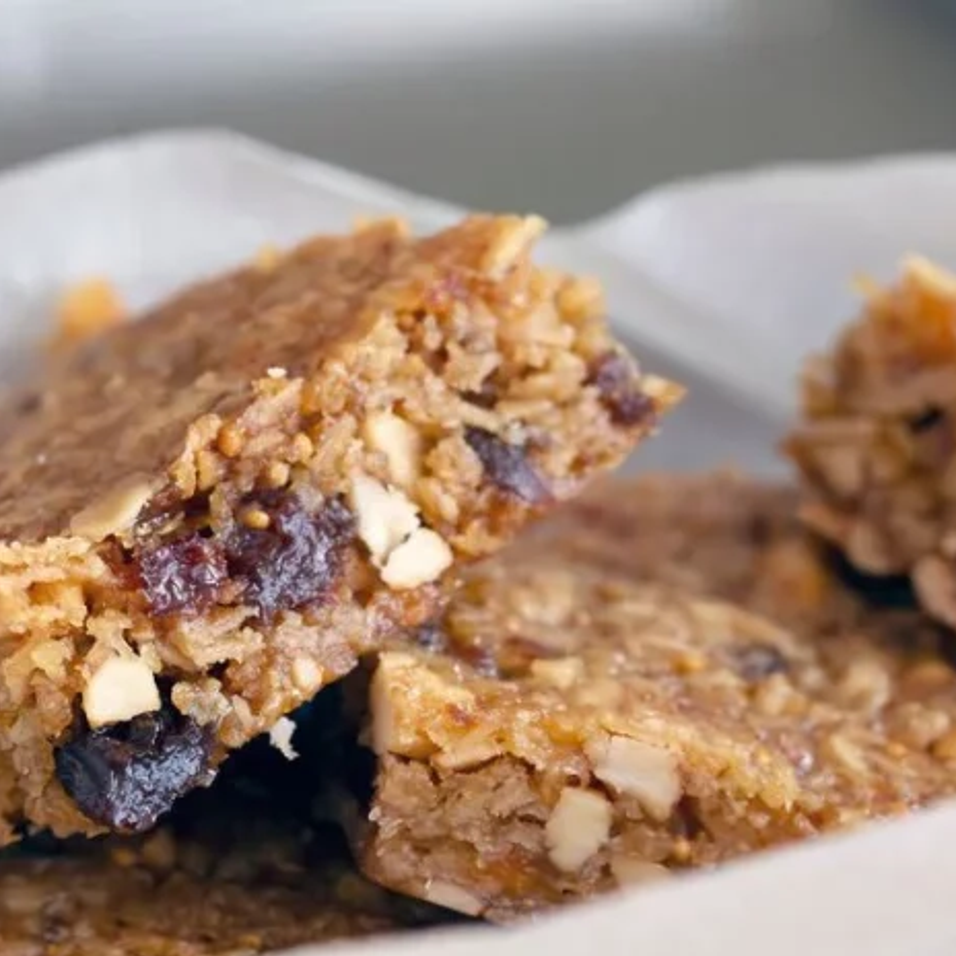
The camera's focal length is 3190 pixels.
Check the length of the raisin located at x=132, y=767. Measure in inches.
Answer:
0.4 in.
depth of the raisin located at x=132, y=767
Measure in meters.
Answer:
0.226 m.
